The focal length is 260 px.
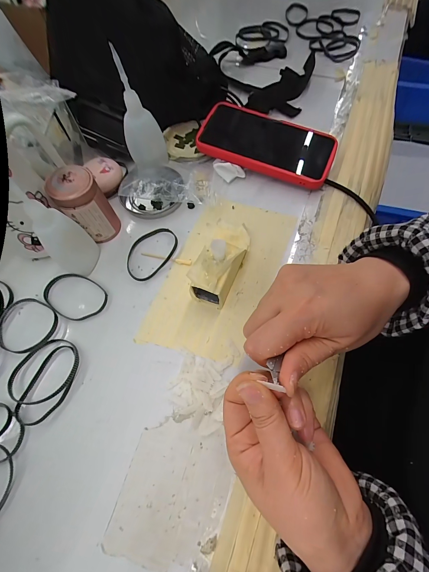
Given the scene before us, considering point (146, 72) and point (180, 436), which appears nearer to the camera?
point (180, 436)

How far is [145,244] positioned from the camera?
1.040ft

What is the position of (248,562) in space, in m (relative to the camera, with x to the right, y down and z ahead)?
(0.024, 0.202, 0.159)

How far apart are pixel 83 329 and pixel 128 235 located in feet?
0.40

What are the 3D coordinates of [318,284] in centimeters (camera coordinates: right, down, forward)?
(7.0, 0.1, 16.8)

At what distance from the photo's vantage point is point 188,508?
0.19 meters

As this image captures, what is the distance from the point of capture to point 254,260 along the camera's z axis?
0.961 feet

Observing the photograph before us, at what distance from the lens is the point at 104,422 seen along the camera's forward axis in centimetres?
22.7

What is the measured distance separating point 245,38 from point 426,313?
23.22 inches

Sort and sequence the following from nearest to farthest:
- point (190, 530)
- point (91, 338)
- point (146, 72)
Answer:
point (190, 530) < point (91, 338) < point (146, 72)

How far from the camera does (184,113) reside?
1.309 ft

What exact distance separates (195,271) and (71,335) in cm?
14.1

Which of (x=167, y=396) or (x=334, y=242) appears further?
(x=334, y=242)

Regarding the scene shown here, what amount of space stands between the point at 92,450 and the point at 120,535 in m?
0.07

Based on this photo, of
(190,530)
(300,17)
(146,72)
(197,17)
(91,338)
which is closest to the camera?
(190,530)

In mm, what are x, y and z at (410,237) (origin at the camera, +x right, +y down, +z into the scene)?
(145, -34, 185)

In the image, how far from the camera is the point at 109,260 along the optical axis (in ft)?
1.02

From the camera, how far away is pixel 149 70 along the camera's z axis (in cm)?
36.4

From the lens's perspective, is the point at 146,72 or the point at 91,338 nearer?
the point at 91,338

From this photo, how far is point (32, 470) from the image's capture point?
0.700ft

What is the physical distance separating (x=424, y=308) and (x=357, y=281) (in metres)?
0.06

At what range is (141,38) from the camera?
0.34 meters

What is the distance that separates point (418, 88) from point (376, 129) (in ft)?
1.26
